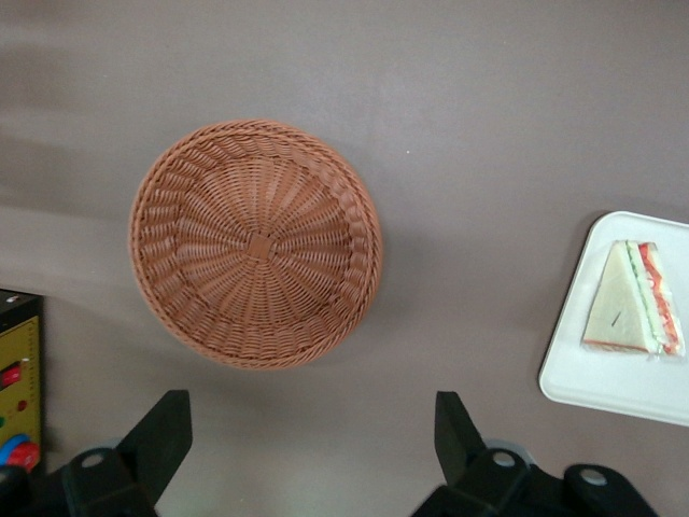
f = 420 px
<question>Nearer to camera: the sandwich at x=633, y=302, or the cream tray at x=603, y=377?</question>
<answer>The sandwich</answer>
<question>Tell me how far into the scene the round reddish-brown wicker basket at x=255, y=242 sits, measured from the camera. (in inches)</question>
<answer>About 20.3 in</answer>
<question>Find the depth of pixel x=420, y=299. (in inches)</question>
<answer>About 21.5 in</answer>
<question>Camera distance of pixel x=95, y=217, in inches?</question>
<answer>About 20.8 in</answer>
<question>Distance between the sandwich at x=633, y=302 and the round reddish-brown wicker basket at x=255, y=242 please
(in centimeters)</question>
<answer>About 44.4 cm</answer>
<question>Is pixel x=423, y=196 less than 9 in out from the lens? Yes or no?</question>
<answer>No</answer>
